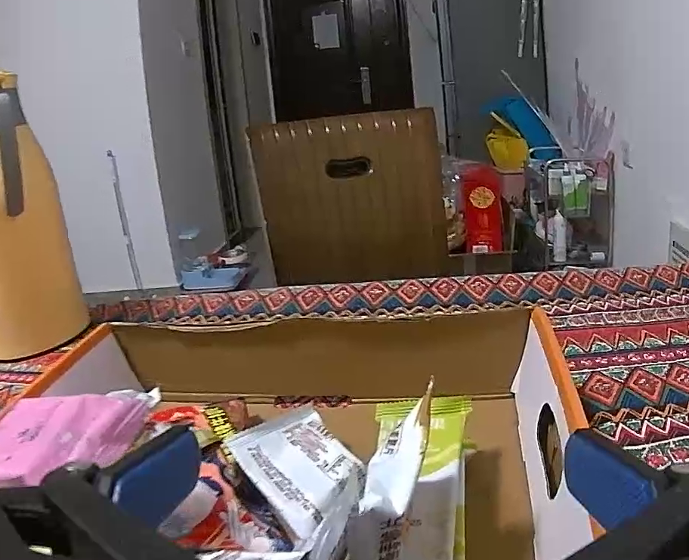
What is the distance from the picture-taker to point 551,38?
2.461 m

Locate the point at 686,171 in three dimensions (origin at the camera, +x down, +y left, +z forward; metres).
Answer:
(-0.286, -0.861, 1.222)

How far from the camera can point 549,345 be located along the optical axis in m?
0.307

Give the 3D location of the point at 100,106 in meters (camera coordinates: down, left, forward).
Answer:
(-0.885, 1.251, 2.582)

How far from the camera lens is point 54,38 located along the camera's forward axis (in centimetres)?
247.2

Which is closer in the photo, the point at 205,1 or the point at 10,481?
the point at 10,481

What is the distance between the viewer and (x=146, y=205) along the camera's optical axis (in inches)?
107.88

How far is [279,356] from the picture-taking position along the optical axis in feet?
1.315

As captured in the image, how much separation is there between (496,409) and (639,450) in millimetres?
104

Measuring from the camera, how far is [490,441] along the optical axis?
0.340 m

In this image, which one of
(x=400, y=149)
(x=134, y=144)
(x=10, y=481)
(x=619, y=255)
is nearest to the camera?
(x=10, y=481)

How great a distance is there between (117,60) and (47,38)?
47.8 centimetres

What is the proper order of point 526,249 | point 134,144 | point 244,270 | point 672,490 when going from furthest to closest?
point 244,270 → point 134,144 → point 526,249 → point 672,490

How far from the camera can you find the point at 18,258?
20.65 inches

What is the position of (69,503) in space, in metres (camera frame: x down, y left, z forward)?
(0.034, 0.043, 0.075)

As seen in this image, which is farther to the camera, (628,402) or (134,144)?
(134,144)

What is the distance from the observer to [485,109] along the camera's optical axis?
9.173ft

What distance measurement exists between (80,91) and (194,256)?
1128 millimetres

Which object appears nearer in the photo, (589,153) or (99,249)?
(589,153)

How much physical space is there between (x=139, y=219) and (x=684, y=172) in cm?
246.0

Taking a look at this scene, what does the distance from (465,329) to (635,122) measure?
152.1cm

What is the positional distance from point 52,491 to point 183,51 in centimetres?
333.1

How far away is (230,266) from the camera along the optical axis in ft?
9.678
